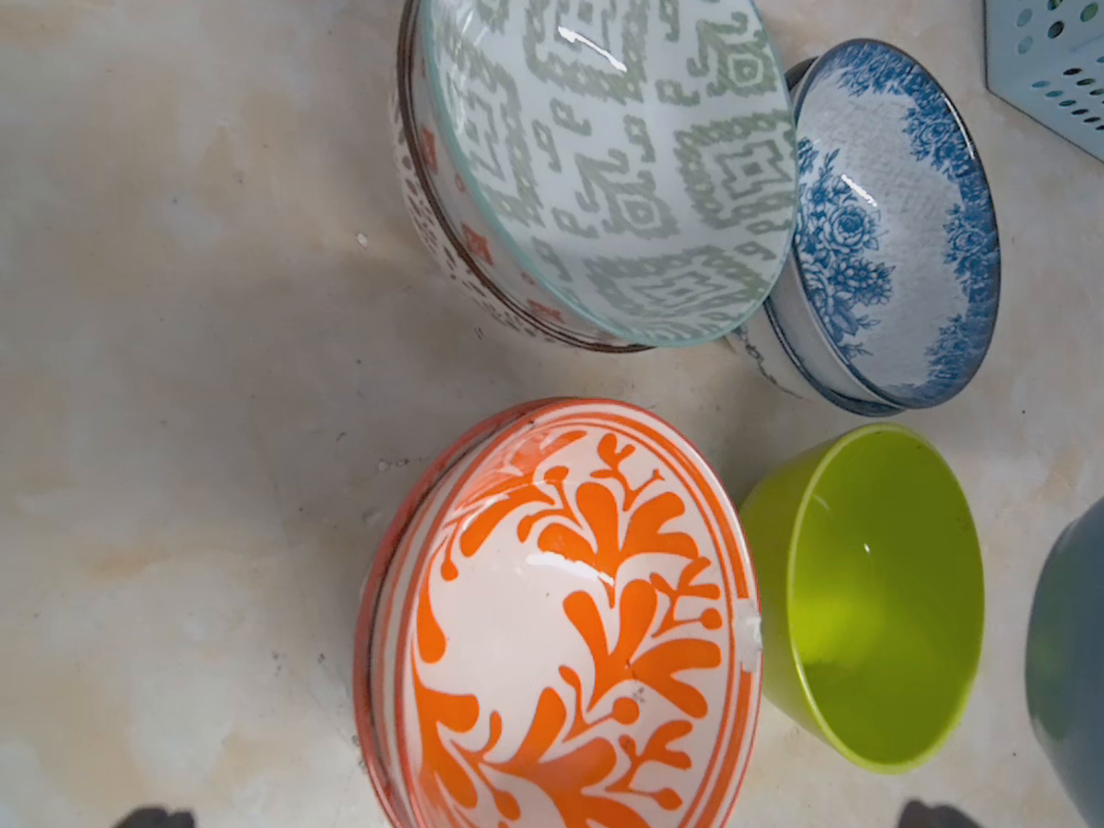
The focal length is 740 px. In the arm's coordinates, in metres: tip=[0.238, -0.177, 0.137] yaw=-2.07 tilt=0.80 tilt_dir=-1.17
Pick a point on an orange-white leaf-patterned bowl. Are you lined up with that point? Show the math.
Orange-white leaf-patterned bowl: pixel (573, 641)
Where the gripper would land if it went straight down: (262, 652)
Gap right in the image ~ 0.084 m
Gap up in the image ~ -0.002 m
Image right, in the arm's axes = (cos(yaw), sin(yaw)) = (cos(-2.07), sin(-2.07)) = (-0.479, -0.878)
Image up, in the arm's axes = (-sin(yaw), cos(yaw)) = (0.878, -0.479)
Move = gap right * image right + gap up * image up = 0.084 * (-0.479, -0.878) + (-0.002) * (0.878, -0.479) = (-0.042, -0.073) m
New position = tip + move = (0.238, -0.177) + (-0.042, -0.073) = (0.196, -0.250) m
Distance to move = sqrt((-0.042)**2 + (-0.073)**2) = 0.084 m
Lined up (within 0.02 m)? 0.084 >= 0.02, so no
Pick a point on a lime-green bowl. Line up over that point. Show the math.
Lime-green bowl: pixel (861, 525)
Where the gripper would land if it went straight down: (262, 652)
Gap right in the image ~ 0.225 m
Gap up in the image ~ 0.027 m
Image right, in the arm's axes = (cos(yaw), sin(yaw)) = (cos(-2.07), sin(-2.07)) = (-0.479, -0.878)
Image up, in the arm's axes = (-sin(yaw), cos(yaw)) = (0.878, -0.479)
Move = gap right * image right + gap up * image up = 0.225 * (-0.479, -0.878) + 0.027 * (0.878, -0.479) = (-0.084, -0.210) m
New position = tip + move = (0.238, -0.177) + (-0.084, -0.210) = (0.154, -0.387) m
Distance to move = sqrt((-0.084)**2 + (-0.210)**2) = 0.226 m
Lined up to begin with (within 0.02 m)? 0.226 >= 0.02, so no
